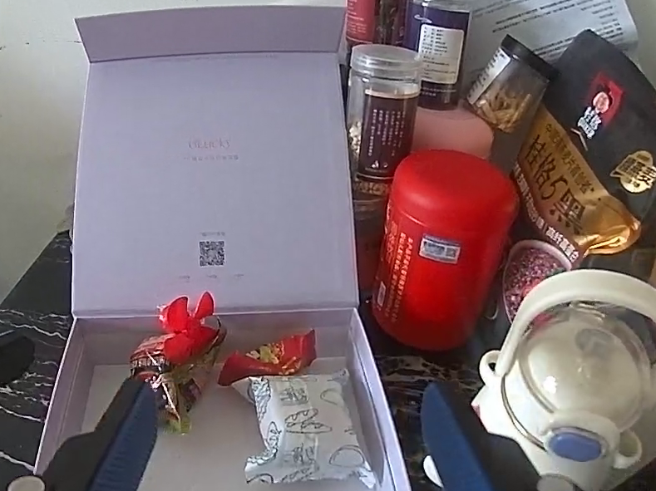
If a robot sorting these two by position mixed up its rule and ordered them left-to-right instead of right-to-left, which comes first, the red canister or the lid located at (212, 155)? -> the lid
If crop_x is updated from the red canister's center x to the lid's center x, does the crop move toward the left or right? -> left
